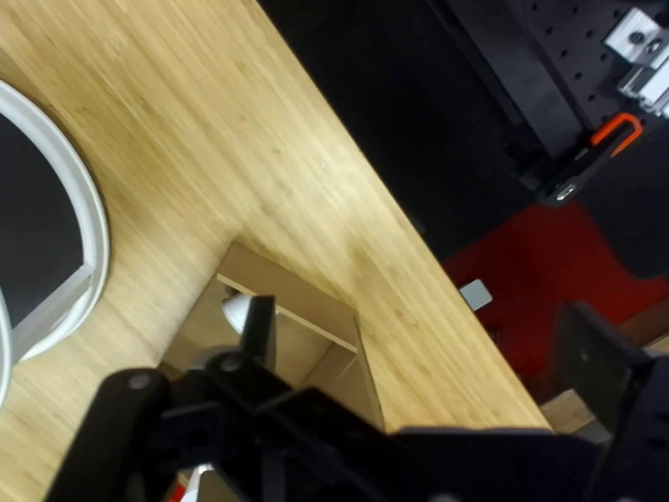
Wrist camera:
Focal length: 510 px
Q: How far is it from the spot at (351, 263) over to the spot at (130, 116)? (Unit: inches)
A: 9.3
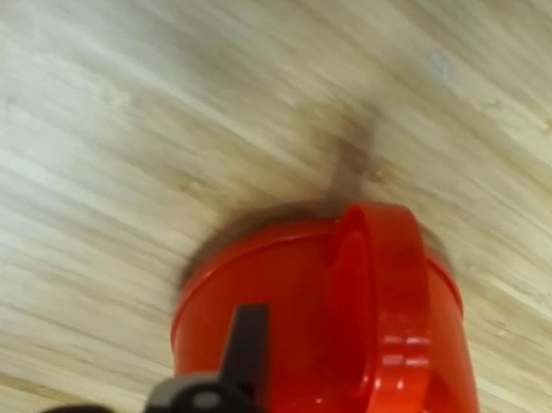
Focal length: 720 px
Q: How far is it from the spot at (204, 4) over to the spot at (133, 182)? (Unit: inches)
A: 2.6
